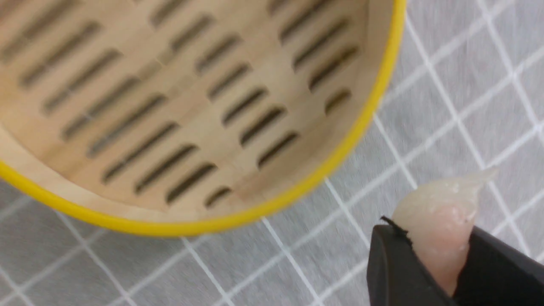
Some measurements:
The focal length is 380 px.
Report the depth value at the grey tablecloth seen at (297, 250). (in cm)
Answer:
about 26.0cm
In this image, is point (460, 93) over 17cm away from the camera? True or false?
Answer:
true
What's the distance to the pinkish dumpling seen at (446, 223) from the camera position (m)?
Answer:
about 0.104m
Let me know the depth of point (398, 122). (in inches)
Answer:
about 10.4in
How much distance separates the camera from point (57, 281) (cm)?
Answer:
about 23.5cm
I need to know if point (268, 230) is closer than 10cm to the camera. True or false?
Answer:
false
